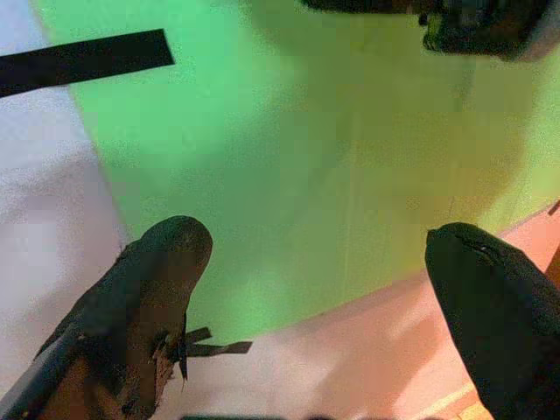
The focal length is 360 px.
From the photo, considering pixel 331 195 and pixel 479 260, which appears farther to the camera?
pixel 331 195

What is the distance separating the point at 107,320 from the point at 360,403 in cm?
55.1

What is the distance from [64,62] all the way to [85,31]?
18mm

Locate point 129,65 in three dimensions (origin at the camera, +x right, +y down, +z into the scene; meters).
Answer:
(-0.078, -0.072, 0.179)

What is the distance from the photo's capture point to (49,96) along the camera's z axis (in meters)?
0.17

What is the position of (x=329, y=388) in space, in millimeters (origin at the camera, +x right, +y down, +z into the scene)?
(59, 228, 453)

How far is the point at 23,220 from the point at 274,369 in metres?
0.28

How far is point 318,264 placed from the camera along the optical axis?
31.8cm

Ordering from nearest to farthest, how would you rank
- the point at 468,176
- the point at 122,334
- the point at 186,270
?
the point at 122,334 → the point at 186,270 → the point at 468,176

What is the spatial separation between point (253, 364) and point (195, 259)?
11.76 inches

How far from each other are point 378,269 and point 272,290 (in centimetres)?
11.8

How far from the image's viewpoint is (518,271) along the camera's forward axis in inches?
2.77

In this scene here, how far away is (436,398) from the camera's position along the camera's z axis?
2.174 ft

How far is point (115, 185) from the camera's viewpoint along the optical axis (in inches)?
8.17

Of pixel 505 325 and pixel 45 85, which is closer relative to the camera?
pixel 505 325

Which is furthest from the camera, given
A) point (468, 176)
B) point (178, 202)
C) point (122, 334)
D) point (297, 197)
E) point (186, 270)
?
point (468, 176)

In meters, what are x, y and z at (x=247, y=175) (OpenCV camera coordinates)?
(-0.024, -0.023, 0.241)

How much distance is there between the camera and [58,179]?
0.19 meters

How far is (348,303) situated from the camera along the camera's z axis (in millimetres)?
371

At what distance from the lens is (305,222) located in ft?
0.94

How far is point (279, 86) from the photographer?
218 mm

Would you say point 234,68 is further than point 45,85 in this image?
Yes

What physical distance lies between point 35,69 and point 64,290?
13.6cm
